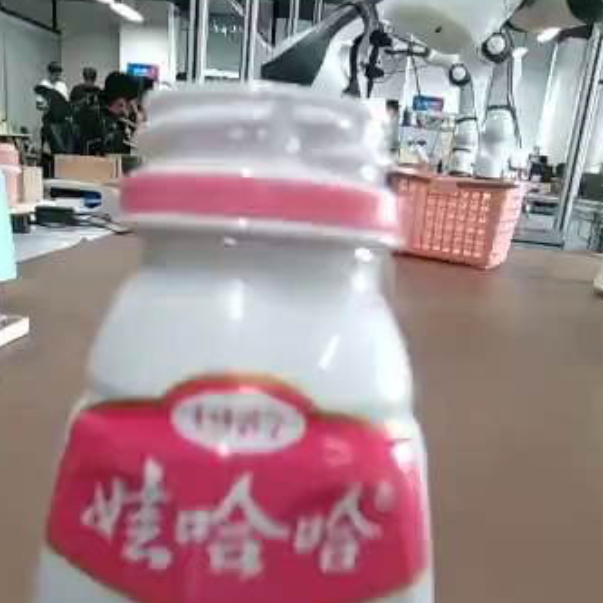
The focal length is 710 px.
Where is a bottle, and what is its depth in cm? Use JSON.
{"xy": [247, 486], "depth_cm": 7.5}
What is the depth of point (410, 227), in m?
1.469
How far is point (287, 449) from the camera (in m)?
0.076
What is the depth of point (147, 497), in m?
0.075
